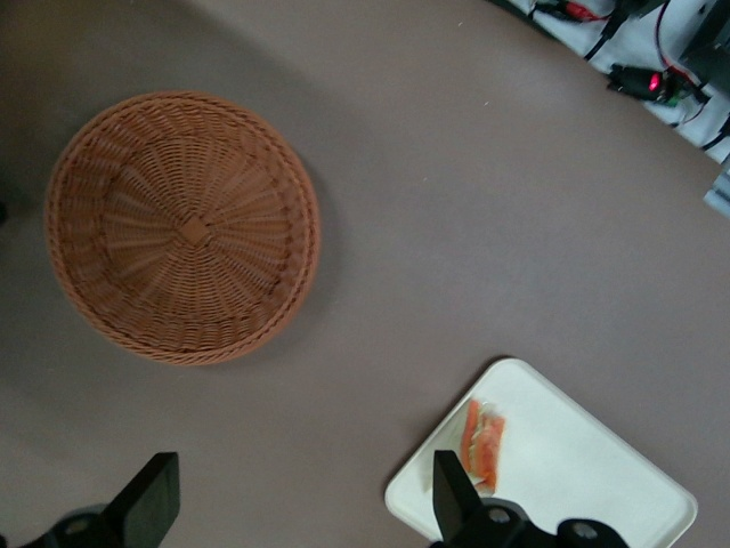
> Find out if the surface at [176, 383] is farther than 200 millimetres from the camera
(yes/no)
yes
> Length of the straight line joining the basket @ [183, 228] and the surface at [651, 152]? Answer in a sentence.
That's roughly 570 millimetres.
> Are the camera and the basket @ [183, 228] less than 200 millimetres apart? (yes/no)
no
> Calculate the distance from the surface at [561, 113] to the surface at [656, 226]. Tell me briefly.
Straight line: 187 millimetres.
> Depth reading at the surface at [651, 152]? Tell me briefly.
537 millimetres.
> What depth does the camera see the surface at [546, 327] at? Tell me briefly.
564 millimetres or so.
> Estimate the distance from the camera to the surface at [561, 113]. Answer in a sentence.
I'd say 526 millimetres.
